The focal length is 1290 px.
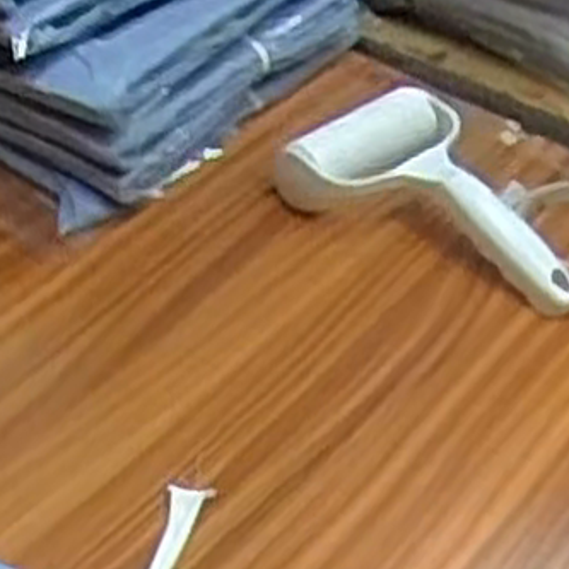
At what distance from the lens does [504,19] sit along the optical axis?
35.95 inches

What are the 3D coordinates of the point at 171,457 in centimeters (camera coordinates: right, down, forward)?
(-5.7, 8.7, 64.6)

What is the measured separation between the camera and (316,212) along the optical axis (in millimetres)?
796

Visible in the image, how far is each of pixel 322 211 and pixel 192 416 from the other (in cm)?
18.4

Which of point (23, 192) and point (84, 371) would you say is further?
point (23, 192)

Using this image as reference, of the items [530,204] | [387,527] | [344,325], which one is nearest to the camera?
[387,527]

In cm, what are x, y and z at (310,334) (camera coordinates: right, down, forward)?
(1.4, 2.8, 73.2)

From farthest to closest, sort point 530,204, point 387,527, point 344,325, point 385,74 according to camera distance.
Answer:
point 385,74 → point 530,204 → point 344,325 → point 387,527

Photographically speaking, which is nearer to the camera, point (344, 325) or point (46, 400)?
point (46, 400)

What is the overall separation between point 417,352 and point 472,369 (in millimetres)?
32

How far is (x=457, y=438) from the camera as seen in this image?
2.238 ft

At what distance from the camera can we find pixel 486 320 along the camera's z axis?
0.748m

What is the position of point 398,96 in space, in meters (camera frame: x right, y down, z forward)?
(0.072, -0.118, 0.843)

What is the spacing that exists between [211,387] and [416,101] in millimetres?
260

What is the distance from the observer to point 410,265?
780 millimetres

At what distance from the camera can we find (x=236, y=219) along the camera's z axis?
2.657 ft

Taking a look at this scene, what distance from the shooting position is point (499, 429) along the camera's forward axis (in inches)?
27.16

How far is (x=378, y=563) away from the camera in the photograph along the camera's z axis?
0.612 meters

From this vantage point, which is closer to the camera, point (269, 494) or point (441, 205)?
point (269, 494)

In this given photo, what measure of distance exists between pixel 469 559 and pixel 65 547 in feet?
0.639

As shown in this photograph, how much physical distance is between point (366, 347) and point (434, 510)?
0.117m

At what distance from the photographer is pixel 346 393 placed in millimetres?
698

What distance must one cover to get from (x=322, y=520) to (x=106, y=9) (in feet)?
1.066
